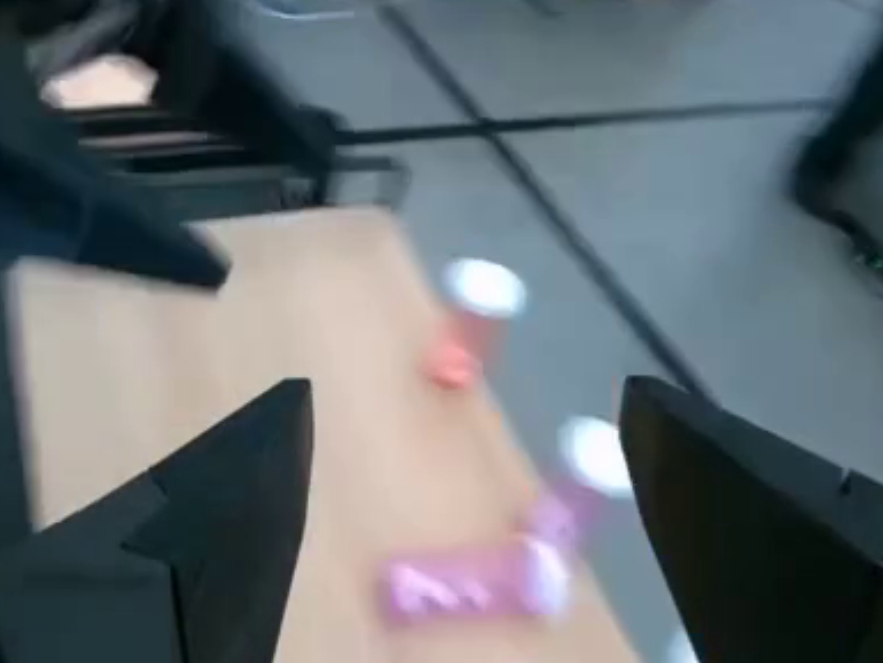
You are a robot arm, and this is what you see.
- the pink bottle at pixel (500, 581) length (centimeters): 7.8
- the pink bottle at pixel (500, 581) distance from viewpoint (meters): 0.290
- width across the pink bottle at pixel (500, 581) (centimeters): 2.5
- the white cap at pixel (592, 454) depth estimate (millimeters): 267
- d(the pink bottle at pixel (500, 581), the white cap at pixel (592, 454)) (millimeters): 67
